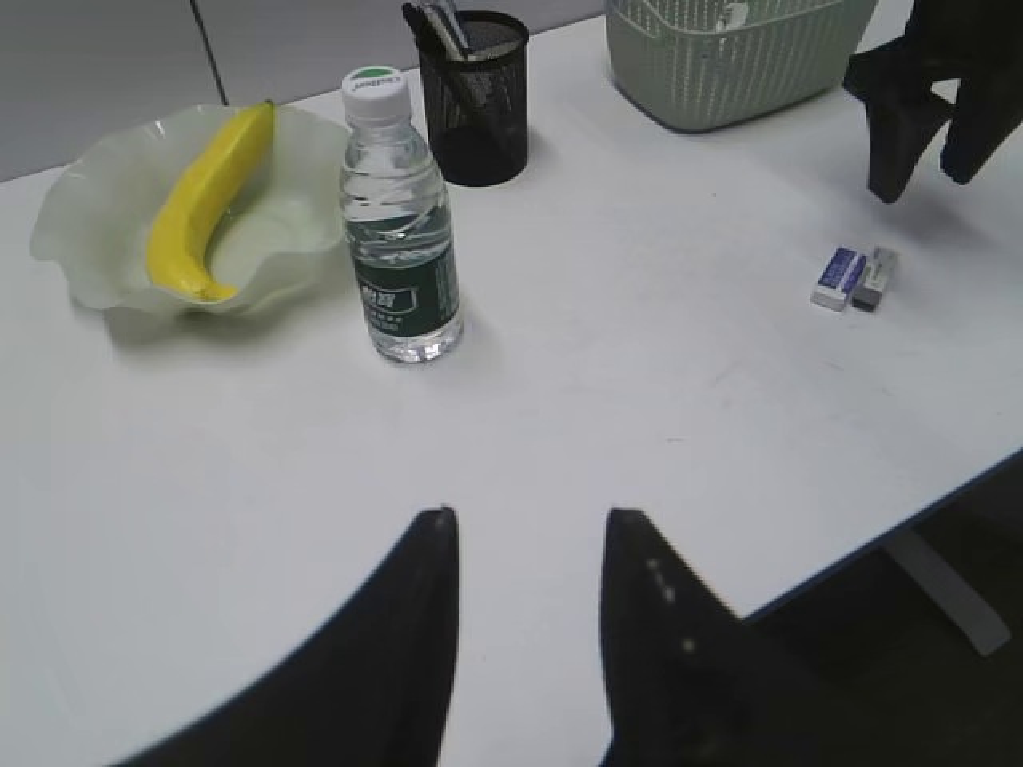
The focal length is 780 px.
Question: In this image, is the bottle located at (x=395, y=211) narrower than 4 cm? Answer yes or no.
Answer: No

